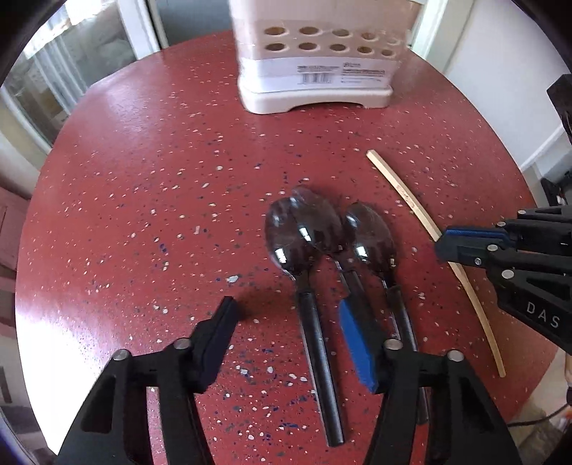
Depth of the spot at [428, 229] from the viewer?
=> approximately 13.9 centimetres
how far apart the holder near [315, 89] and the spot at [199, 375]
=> approximately 21.3 centimetres
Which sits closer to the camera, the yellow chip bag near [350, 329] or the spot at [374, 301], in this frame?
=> I'd need a view that shows the yellow chip bag, and this one doesn't.
